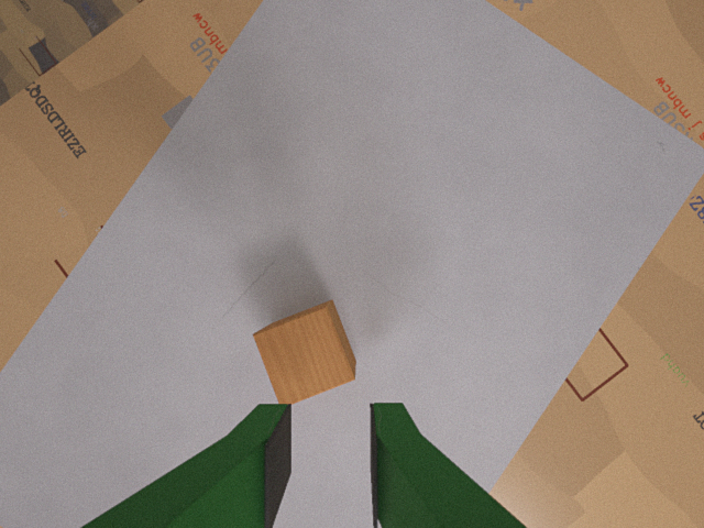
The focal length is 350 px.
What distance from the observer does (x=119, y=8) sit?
3.420 ft

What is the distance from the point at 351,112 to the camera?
0.20m

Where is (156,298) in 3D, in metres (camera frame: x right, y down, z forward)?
(-0.106, 0.019, 0.197)

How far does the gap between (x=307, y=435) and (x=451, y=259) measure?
4.89 inches

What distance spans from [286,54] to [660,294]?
0.25m

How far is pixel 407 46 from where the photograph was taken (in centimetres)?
19.6

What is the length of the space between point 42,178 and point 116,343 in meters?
0.10

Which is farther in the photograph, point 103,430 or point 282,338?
point 103,430

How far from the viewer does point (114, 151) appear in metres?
0.20

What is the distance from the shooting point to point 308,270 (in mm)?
195

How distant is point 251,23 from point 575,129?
190 mm

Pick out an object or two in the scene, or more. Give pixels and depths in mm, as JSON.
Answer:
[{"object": "block", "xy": [306, 353], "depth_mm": 158}]

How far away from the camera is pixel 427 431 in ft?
0.63

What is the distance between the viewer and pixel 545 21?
19.4 cm

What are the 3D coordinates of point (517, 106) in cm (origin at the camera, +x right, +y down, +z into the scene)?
(9.3, -8.8, 19.3)

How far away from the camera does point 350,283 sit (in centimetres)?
19.4
